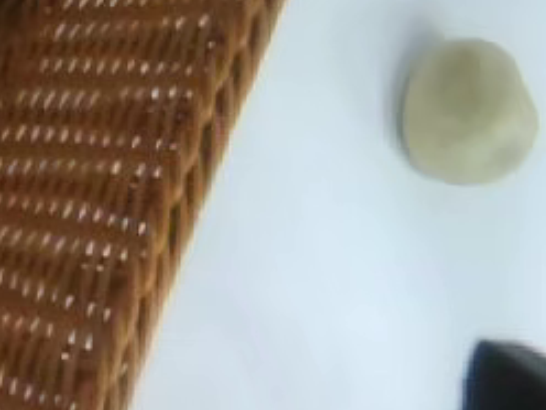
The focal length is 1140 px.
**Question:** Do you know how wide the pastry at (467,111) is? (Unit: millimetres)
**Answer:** 55 millimetres

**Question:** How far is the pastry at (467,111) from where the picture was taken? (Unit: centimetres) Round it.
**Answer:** 46 centimetres

